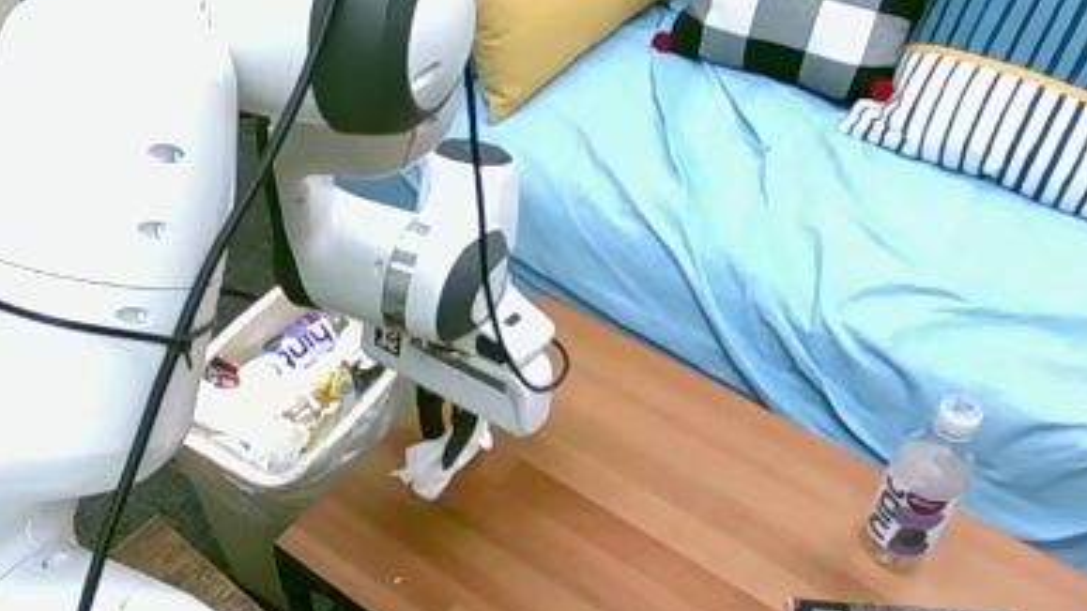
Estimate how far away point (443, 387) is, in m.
1.038
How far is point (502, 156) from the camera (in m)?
0.900
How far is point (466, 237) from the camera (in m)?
0.851
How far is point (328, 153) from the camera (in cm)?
69.2
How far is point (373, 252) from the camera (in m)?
0.851
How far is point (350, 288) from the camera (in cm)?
86.0
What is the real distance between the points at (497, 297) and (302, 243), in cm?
16.1
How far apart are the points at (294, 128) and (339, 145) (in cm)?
4.7
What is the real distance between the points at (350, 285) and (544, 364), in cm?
21.3
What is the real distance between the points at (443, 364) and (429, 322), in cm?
17.5
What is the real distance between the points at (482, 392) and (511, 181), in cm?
20.4
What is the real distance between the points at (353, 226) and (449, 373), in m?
0.214
